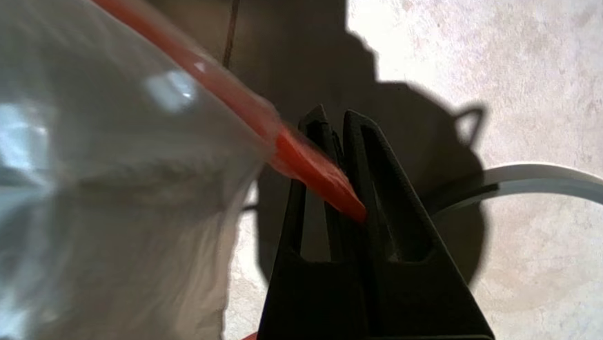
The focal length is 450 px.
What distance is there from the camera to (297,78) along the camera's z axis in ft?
0.87

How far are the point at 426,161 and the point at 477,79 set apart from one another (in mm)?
59

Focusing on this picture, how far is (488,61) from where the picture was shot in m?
0.26

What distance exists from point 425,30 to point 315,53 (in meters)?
0.07

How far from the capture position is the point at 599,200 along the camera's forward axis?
28.8 centimetres

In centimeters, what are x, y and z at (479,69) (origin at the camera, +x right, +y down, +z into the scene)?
(10.7, -6.1, 26.4)

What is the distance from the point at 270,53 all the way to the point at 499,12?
0.448ft

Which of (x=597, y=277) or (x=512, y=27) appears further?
(x=597, y=277)

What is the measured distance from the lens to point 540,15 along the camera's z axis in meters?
0.26

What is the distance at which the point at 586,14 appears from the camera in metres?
0.26

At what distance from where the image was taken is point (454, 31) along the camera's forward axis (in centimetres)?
25.7

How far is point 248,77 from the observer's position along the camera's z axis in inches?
10.43

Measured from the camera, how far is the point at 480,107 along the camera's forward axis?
271 millimetres

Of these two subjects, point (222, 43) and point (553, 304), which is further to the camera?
point (553, 304)

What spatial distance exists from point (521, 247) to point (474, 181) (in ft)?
0.20

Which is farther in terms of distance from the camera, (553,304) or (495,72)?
(553,304)

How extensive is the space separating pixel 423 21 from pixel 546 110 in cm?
9.6

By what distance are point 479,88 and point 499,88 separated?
0.01 m

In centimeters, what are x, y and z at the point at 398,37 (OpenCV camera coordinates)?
(5.7, -7.8, 25.8)

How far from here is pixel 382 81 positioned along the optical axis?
26.6 centimetres

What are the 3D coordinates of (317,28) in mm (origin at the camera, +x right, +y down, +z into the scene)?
(8, -83, 257)
